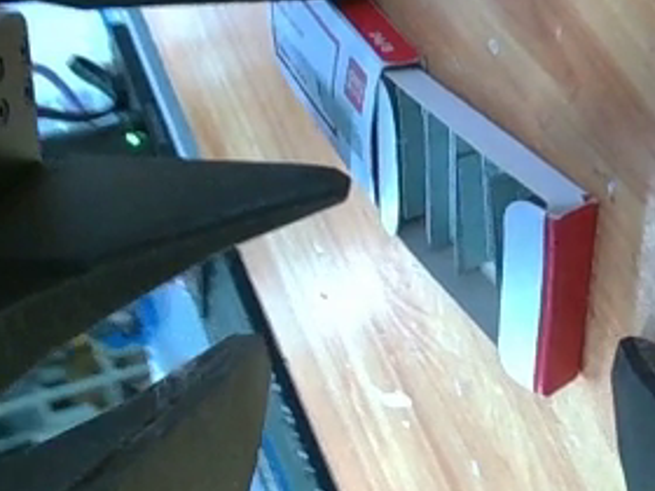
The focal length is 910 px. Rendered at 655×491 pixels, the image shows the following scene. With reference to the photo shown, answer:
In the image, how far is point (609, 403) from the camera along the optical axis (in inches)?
6.19

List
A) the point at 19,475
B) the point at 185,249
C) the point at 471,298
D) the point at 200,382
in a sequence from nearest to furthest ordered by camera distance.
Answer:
the point at 19,475, the point at 200,382, the point at 471,298, the point at 185,249

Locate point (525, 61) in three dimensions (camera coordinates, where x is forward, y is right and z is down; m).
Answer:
(0.156, 0.035, -0.032)

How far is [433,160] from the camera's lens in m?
0.19

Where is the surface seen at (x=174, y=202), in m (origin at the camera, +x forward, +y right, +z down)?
(0.217, -0.034, -0.010)

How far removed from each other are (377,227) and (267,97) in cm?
9.5

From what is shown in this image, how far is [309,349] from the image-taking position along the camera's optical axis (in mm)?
362

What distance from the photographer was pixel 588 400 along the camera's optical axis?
0.16 m

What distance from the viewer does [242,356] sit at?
14.0cm

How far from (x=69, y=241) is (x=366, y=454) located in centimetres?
15.6

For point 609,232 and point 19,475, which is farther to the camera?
point 609,232

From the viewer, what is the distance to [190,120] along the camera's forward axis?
48.4 cm

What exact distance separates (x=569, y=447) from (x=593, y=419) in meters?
0.01

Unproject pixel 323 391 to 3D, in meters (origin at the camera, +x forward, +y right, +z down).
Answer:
(0.358, 0.000, 0.056)

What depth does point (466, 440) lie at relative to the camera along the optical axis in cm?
22.7

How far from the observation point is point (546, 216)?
5.61 inches

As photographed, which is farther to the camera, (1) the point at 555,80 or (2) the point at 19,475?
(1) the point at 555,80

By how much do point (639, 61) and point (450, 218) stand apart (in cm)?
6.6

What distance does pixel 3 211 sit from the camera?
0.21m

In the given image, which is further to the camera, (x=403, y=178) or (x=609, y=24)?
(x=403, y=178)

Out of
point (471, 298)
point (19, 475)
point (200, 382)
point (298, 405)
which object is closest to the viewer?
point (19, 475)

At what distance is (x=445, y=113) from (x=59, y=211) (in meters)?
0.09

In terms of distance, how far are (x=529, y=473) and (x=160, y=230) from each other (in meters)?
0.10
